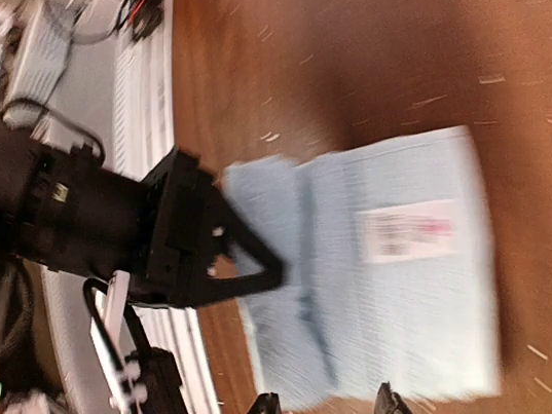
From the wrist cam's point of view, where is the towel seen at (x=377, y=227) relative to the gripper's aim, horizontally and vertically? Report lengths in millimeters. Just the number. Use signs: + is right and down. +31, -1
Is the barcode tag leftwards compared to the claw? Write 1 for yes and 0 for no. 0
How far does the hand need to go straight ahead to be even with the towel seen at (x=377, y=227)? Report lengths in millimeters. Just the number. 128
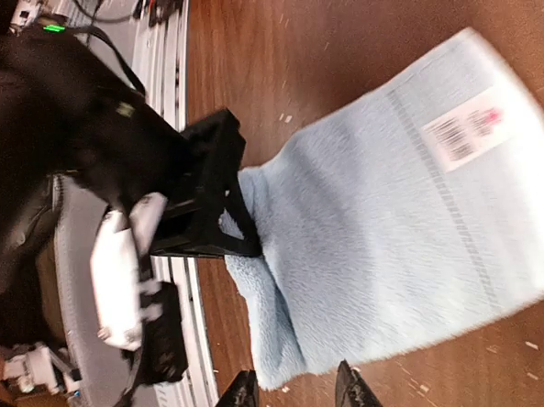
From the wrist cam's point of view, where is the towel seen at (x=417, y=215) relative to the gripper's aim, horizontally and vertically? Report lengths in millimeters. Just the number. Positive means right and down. +77, -14
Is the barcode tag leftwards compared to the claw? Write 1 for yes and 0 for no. 0
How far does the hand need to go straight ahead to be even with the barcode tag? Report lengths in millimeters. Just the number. 112
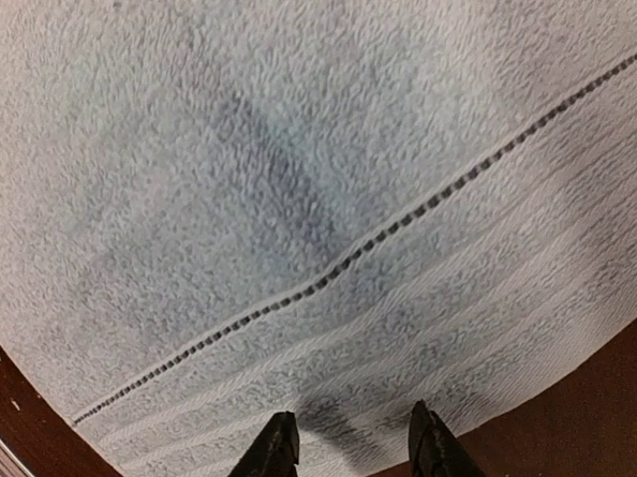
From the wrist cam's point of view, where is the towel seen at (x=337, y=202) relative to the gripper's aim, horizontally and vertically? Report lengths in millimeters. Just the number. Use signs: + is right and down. -4, -60
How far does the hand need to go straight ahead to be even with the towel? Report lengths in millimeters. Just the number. 17
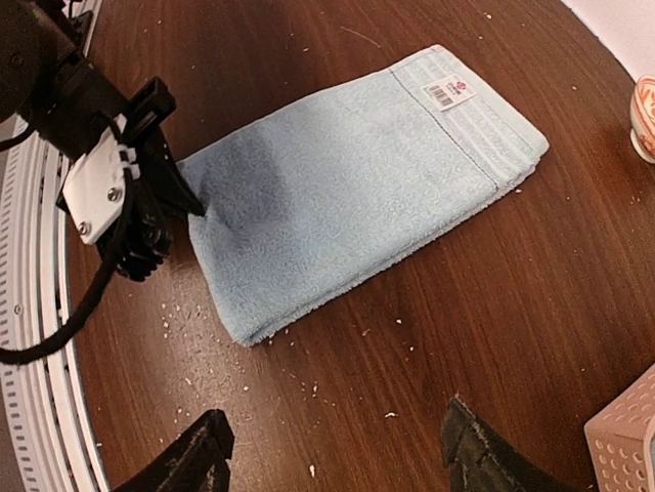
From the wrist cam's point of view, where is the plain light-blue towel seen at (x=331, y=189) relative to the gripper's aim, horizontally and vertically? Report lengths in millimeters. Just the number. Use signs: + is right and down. -3, -20
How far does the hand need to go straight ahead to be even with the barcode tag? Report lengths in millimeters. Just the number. 257
